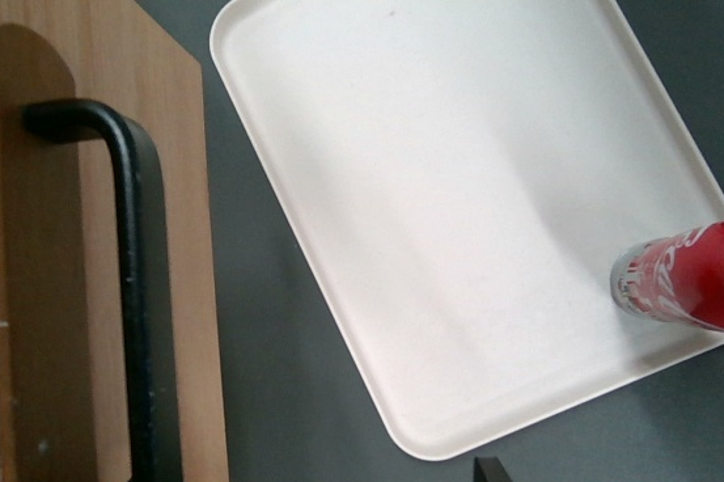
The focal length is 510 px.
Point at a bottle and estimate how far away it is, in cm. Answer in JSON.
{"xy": [699, 278], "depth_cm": 22.9}
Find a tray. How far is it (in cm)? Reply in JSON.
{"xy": [469, 140], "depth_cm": 36.6}
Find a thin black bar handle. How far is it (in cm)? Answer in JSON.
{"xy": [62, 121], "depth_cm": 13.3}
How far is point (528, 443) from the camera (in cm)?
36.2
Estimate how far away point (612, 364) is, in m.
0.35
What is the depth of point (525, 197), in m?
0.36
